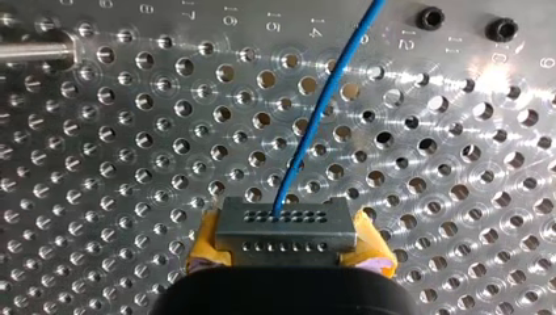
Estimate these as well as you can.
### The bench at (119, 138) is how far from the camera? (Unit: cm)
20.8 cm.

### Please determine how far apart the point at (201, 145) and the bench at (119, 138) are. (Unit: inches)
It comes to 1.7 in.

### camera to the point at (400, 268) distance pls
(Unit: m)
Its depth is about 0.210 m.

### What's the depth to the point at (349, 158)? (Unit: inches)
Close to 7.7 in.

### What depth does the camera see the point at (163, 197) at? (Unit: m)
I'd say 0.216 m.

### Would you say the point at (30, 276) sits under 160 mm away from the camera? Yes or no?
No

